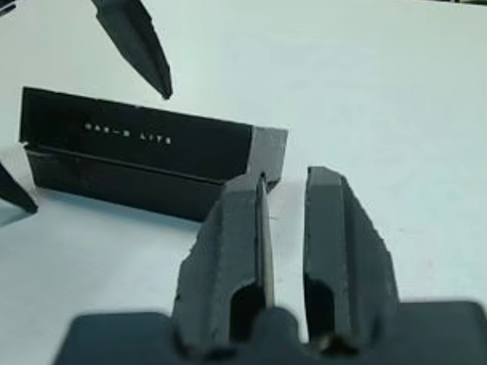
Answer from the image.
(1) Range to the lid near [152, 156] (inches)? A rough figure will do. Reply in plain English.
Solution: The distance from the camera to the lid near [152, 156] is 8 in.
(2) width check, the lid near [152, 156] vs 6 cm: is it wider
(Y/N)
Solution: N
